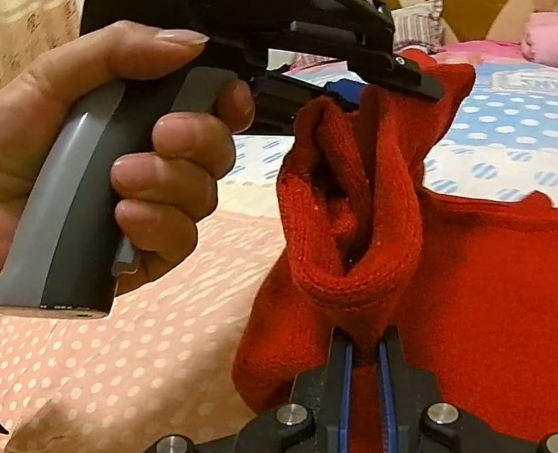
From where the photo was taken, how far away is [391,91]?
6.67 inches

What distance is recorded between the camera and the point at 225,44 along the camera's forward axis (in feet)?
0.390

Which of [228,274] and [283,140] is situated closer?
[228,274]

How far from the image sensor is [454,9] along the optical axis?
139.2cm

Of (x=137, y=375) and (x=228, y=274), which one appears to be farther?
(x=228, y=274)

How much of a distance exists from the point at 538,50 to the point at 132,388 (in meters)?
1.286

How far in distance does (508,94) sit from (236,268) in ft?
2.107

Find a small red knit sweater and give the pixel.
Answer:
[545,307]

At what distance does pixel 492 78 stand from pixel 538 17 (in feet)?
2.541

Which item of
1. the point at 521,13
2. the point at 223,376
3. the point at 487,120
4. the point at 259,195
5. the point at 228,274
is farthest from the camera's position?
the point at 521,13

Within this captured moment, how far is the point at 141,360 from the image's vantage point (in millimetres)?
235

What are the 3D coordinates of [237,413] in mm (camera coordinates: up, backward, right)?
(-93, -180, -25)

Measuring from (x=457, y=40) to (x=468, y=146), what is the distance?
1385mm

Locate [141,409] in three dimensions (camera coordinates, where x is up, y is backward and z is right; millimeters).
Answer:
(-103, -197, -84)

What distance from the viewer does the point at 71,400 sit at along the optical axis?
21.8 centimetres

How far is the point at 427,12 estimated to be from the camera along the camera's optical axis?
1400 millimetres

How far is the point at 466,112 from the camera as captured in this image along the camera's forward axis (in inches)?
21.84

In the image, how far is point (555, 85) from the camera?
654 millimetres
